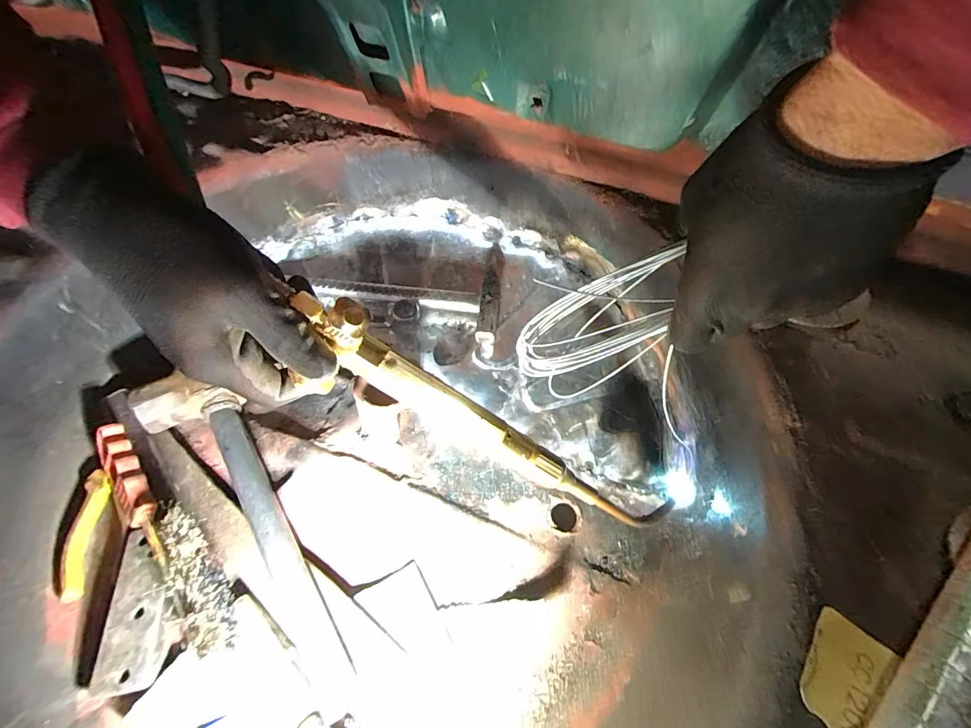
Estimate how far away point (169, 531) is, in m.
0.322
